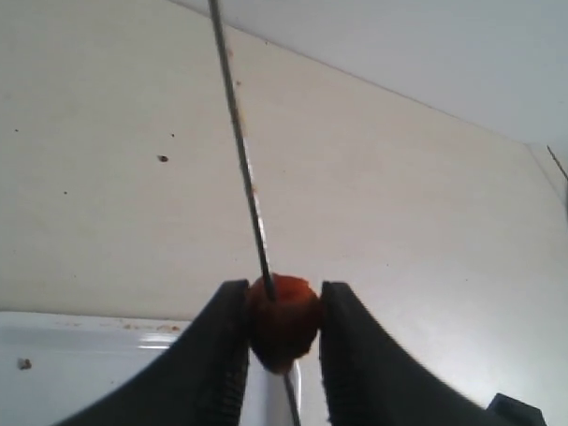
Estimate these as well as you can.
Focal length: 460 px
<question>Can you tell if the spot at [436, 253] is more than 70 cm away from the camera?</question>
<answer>nope</answer>
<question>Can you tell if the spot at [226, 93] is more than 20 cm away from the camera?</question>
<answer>yep</answer>
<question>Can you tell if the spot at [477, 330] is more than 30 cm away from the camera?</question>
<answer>yep</answer>
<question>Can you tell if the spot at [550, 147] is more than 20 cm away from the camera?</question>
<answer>yep</answer>
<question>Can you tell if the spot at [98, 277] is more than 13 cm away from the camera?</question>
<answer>yep</answer>
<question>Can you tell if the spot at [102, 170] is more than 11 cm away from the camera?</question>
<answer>yep</answer>
